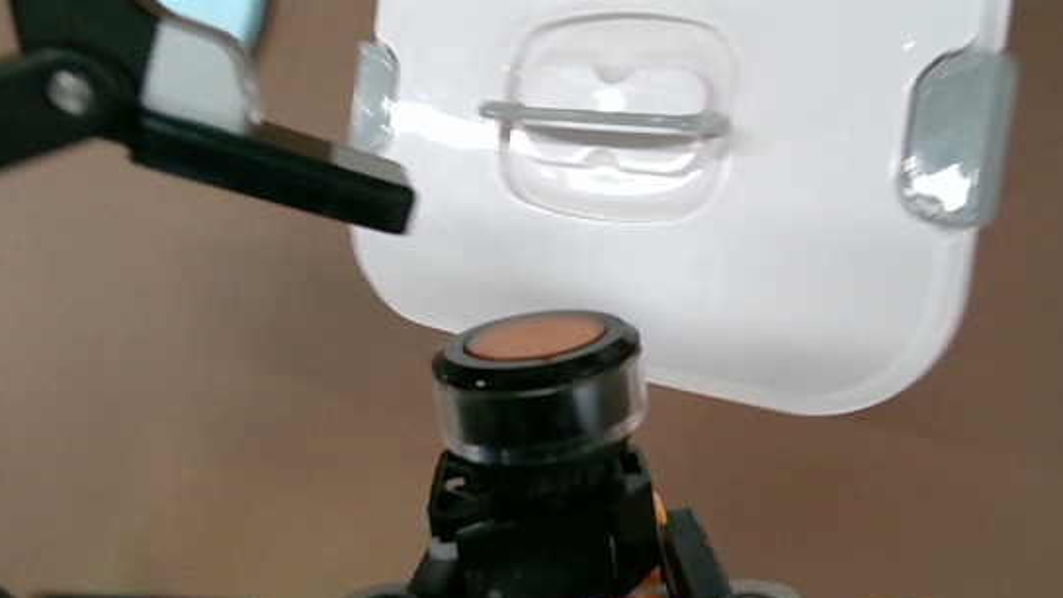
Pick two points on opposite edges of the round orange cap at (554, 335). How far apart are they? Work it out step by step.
True size: about 2.6 cm
Edges: (465, 346), (605, 329)
Size in pixels = sqrt((605 - 465)^2 + (346 - 329)^2) = 141 px
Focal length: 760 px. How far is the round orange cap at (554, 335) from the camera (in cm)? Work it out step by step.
Depth = focal length * true size / size in pixels = 760 * 2.6 / 141 = 14.0 cm
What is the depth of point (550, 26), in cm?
37.8
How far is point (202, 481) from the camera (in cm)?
73.9
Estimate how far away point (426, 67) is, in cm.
41.0
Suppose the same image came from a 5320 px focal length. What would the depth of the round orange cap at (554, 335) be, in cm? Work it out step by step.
Depth = focal length * true size / size in pixels = 5320 * 2.6 / 141 = 98.1 cm
